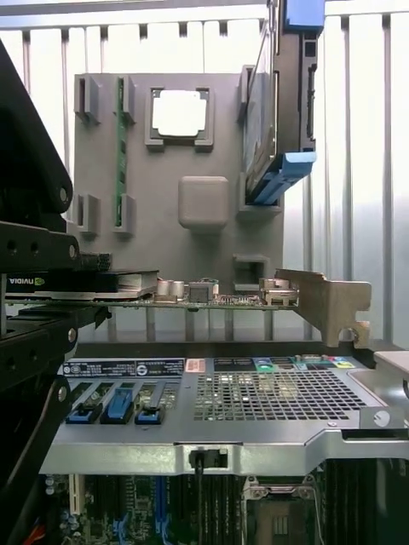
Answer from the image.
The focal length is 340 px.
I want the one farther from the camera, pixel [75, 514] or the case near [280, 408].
pixel [75, 514]

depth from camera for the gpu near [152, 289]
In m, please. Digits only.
0.151

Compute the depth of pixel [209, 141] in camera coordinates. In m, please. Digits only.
0.317

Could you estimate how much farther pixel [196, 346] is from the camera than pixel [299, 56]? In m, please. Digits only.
0.146

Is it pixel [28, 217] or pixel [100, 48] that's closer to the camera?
pixel [28, 217]

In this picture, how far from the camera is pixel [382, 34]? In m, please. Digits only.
0.330

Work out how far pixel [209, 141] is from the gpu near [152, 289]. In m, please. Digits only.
0.214

